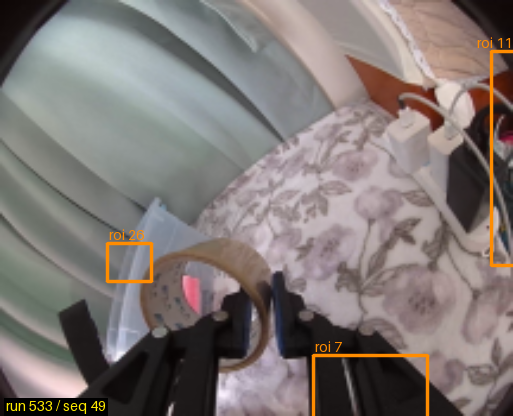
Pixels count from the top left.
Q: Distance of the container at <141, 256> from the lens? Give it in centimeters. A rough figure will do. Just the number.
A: 25
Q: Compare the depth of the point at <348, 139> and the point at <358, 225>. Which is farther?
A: point at <348, 139>
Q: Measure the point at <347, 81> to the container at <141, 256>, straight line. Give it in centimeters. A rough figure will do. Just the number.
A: 48
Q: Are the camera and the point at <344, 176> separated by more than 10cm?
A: Yes.
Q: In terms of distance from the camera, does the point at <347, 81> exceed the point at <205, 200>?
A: No.
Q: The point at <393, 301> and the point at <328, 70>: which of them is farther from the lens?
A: point at <328, 70>
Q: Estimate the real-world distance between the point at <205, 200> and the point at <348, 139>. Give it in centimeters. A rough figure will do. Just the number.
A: 39
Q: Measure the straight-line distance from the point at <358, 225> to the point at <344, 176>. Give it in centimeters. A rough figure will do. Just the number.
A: 8
